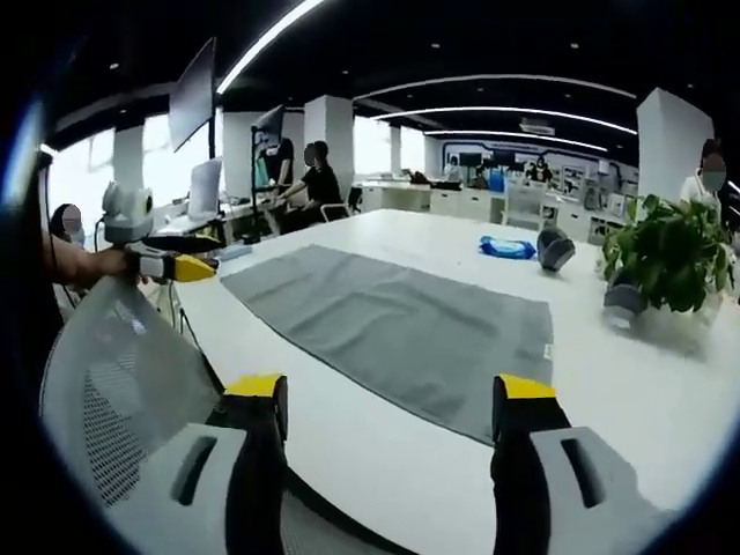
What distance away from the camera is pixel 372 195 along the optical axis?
364.3 cm

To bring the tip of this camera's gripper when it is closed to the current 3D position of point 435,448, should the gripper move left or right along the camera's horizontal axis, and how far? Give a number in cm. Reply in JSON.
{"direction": "right", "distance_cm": 3.9}

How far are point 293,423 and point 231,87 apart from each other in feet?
16.837

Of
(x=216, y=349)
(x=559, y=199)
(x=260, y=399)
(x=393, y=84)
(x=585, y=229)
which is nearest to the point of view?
(x=260, y=399)

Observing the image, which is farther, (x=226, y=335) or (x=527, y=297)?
(x=527, y=297)

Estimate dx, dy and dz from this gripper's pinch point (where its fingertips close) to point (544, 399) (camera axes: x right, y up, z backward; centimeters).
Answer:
(5.3, 0.3, 5.6)

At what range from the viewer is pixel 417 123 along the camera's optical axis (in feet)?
19.389

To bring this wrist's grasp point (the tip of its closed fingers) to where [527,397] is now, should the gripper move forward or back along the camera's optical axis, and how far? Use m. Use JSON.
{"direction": "back", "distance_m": 0.051}

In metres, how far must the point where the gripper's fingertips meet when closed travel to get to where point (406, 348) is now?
0.207

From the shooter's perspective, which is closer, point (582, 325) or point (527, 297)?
point (582, 325)

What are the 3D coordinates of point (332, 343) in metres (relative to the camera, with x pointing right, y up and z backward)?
(-0.074, -0.108, -0.337)

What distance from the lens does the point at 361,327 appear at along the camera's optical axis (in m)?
0.373

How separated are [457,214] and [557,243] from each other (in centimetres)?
249.5

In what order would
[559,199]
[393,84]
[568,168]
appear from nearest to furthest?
[559,199]
[393,84]
[568,168]

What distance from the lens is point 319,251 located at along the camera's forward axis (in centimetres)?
72.4

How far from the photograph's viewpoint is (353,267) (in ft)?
1.970

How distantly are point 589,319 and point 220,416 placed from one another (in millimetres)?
540

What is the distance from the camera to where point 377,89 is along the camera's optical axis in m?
4.050

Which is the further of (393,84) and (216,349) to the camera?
(393,84)

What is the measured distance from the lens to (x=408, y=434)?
20.4 centimetres

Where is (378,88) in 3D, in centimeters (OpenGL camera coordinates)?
(-10.1, 371.4, -400.3)

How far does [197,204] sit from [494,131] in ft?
22.666

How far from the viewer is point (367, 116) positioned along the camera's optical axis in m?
5.275

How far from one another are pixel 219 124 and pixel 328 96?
2.283 metres

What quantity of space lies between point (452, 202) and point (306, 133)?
3496 mm

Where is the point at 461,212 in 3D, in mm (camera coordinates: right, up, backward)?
(958, 703, -2828)

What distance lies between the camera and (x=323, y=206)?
2.263 metres
